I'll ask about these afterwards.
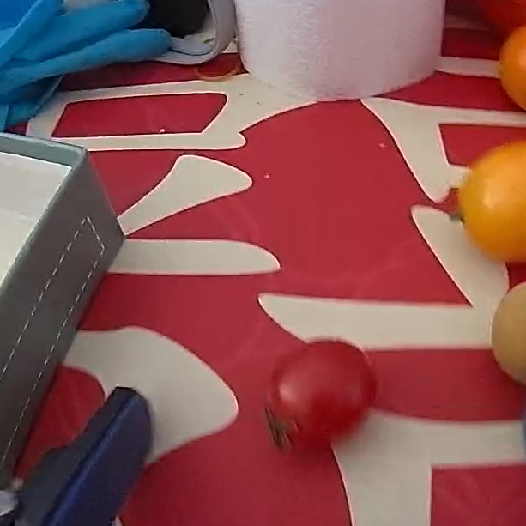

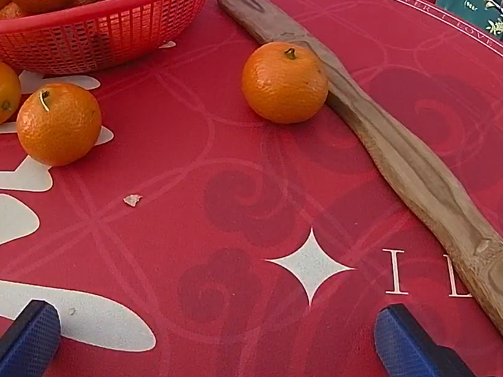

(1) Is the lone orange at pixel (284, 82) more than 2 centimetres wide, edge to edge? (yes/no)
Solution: Yes.
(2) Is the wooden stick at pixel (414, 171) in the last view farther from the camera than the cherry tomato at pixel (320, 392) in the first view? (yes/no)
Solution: Yes.
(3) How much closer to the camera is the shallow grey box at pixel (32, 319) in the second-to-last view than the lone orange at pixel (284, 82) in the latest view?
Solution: 3.7 centimetres.
